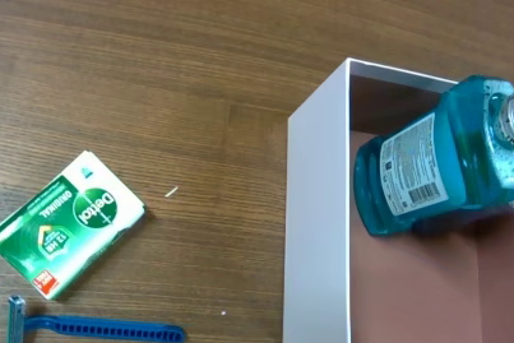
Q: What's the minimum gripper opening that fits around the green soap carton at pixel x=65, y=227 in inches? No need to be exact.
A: 2 inches
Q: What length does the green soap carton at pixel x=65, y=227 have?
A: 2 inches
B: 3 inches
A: B
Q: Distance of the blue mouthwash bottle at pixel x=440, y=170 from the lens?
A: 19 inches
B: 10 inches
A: B
